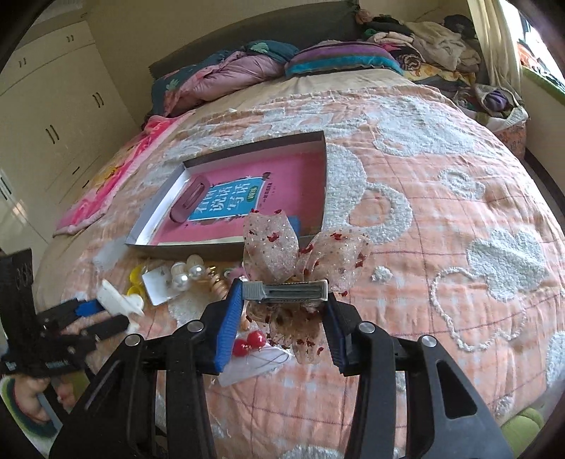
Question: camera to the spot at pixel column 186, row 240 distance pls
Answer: 29.4 centimetres.

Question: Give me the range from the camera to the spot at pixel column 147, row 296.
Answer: 24.8 centimetres.

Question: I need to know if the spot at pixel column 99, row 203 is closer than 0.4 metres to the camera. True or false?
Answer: False.

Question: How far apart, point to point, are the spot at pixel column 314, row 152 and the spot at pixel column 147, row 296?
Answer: 34.2 centimetres.

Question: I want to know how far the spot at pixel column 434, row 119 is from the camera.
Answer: 35.0 centimetres.

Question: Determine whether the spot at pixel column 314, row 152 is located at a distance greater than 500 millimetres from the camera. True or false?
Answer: False.

